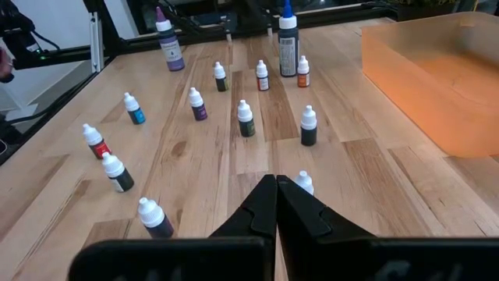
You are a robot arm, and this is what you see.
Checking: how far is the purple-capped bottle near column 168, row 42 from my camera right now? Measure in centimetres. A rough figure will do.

51 cm

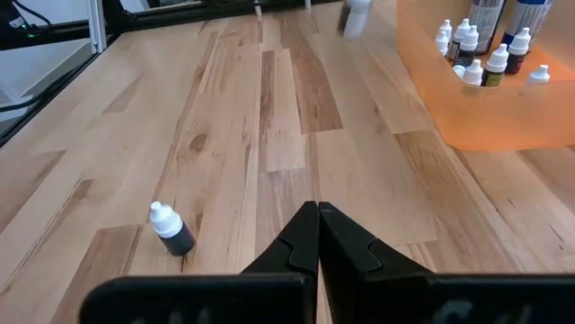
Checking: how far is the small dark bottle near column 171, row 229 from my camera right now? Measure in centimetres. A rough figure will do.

19 cm

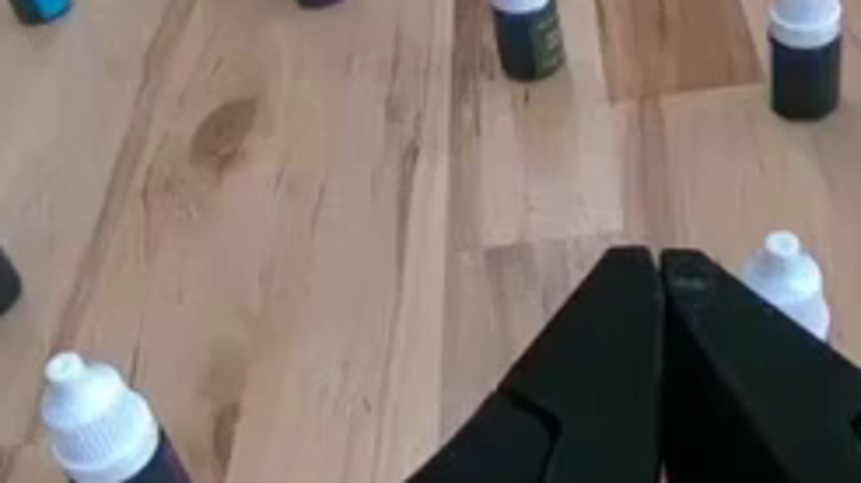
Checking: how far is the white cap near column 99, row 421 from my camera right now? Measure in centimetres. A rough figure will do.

20 cm

